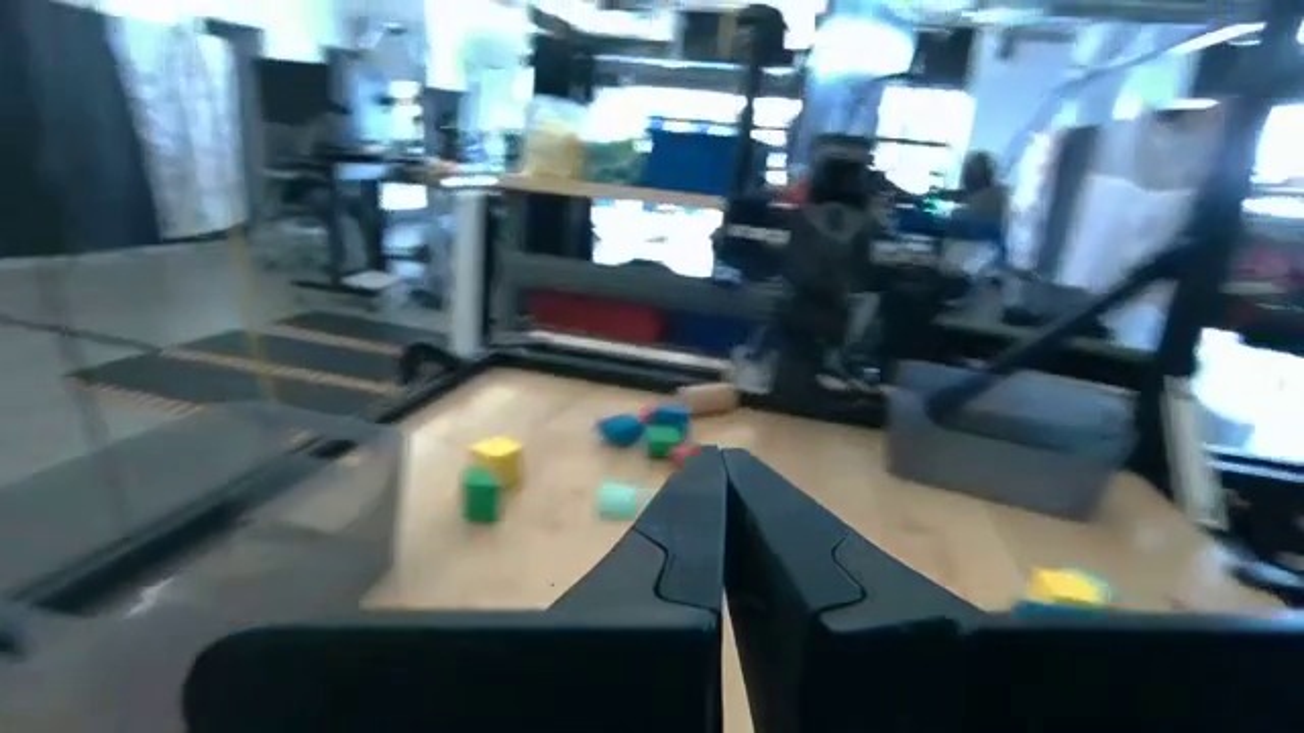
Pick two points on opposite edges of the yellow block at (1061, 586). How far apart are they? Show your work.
Physical size ≈ 5.3 cm
Edge pixels: (1030, 584), (1107, 590)
Size in pixels = √((1107 - 1030)² + (590 - 584)²) = 77 px
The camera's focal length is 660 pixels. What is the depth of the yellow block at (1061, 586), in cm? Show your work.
Distance from the camera = focal length × physical size / size in pixels = 660 × 5.3 / 77 = 45.4 cm
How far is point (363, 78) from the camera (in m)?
3.48
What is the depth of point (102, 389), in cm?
261.0
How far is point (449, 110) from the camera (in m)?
3.48
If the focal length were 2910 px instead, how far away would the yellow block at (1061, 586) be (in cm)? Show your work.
Distance from the camera = focal length × physical size / size in pixels = 2910 × 5.3 / 77 = 200.3 cm
